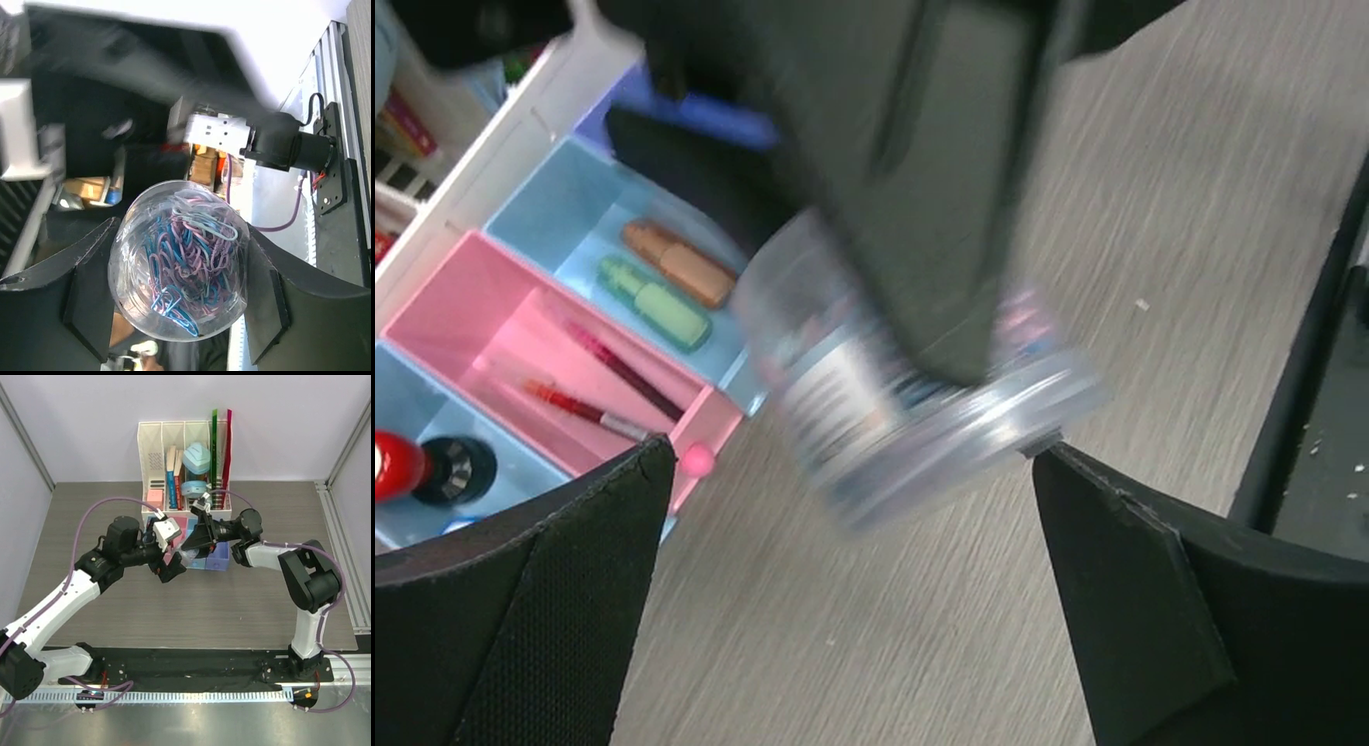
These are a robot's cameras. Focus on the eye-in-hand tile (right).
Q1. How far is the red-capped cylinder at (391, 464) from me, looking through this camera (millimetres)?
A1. 292 millimetres.

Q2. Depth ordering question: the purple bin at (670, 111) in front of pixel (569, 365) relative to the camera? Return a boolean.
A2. True

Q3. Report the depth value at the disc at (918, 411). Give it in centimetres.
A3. 9.4 centimetres.

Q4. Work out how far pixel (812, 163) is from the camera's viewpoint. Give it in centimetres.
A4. 9.5 centimetres.

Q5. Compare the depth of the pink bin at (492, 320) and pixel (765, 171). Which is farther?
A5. The pink bin at (492, 320).

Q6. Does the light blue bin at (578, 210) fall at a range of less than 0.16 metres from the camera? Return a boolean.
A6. False

